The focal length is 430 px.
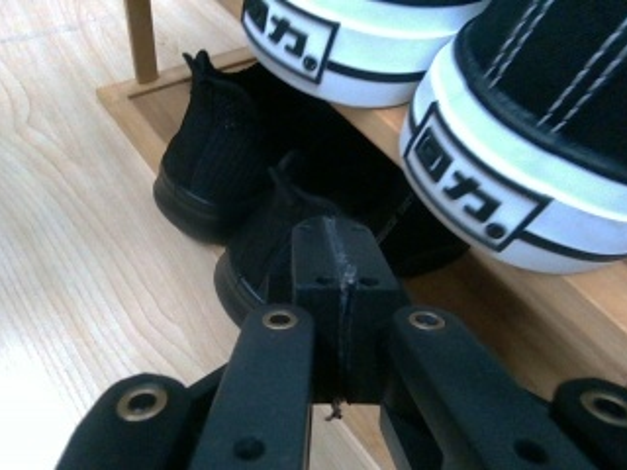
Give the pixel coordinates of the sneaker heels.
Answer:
[477, 187]

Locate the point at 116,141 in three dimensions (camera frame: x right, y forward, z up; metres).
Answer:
(-0.165, 0.346, 0.078)

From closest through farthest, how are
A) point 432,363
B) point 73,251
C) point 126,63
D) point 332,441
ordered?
point 432,363
point 332,441
point 73,251
point 126,63

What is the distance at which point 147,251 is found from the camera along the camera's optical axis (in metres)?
0.296

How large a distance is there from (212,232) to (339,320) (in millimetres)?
212

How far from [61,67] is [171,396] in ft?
1.409

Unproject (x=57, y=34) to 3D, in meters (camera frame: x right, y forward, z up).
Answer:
(-0.257, 0.408, 0.202)

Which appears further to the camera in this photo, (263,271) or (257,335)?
(263,271)

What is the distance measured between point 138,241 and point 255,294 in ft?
0.387

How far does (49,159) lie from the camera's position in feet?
1.055

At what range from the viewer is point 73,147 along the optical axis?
33.3 centimetres

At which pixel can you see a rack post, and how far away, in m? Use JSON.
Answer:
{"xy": [140, 40], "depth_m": 0.342}

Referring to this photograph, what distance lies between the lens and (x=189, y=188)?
0.866ft

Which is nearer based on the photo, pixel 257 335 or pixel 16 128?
pixel 257 335

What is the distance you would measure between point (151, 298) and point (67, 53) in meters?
0.281

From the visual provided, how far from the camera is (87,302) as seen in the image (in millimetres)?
266

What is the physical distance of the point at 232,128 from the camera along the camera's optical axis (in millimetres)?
233

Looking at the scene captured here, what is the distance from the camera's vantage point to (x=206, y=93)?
222mm

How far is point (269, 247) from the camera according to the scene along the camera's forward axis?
0.715 ft
